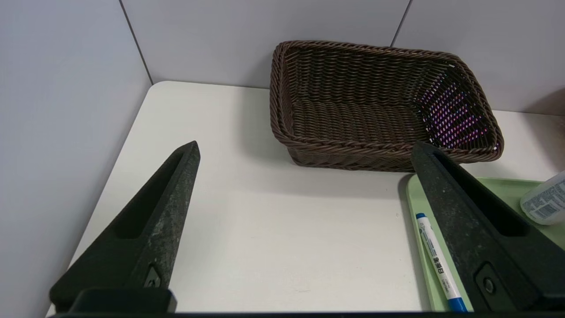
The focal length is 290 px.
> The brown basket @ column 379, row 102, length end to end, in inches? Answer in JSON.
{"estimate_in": 11.8}
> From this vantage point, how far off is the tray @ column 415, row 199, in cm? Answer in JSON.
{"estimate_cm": 40.7}
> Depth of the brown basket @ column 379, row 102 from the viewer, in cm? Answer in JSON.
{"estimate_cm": 50.2}
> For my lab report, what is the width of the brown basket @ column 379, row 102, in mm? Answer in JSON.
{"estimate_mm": 194}
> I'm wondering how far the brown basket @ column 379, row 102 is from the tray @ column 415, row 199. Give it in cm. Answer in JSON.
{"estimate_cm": 18.5}
